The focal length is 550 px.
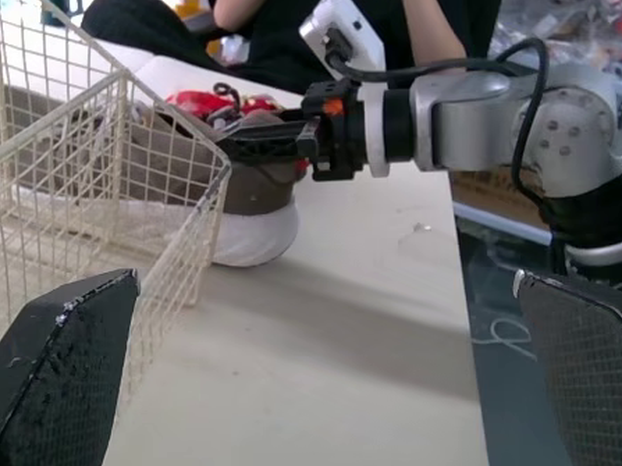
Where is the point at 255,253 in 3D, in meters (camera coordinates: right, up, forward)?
(-0.039, -0.015, 0.391)

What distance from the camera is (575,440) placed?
8.5cm

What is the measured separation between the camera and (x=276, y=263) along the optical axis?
1.352 ft

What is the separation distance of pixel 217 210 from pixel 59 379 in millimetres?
248

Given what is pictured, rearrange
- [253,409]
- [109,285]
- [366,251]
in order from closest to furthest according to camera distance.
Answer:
[109,285] < [253,409] < [366,251]

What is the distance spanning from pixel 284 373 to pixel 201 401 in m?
0.056

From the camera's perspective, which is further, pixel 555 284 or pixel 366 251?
pixel 366 251

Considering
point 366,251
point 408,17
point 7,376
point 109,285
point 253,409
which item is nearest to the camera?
point 7,376

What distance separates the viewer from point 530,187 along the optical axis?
0.345m

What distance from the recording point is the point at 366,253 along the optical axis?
454 mm

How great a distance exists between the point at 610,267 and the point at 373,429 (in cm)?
17.7

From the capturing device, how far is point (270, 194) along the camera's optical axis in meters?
0.380

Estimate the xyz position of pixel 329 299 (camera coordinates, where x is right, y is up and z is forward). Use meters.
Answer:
(0.013, -0.048, 0.395)

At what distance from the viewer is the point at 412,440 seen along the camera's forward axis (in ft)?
1.029

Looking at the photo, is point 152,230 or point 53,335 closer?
point 53,335

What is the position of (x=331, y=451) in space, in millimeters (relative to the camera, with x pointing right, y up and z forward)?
(11, -117, 293)

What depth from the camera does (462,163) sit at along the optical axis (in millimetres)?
343

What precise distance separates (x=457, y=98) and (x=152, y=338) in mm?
226

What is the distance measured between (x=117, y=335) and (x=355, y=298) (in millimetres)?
325

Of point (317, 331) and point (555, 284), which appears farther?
point (317, 331)

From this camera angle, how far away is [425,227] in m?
0.515

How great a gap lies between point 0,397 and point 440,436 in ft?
0.992

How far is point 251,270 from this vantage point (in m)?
0.398
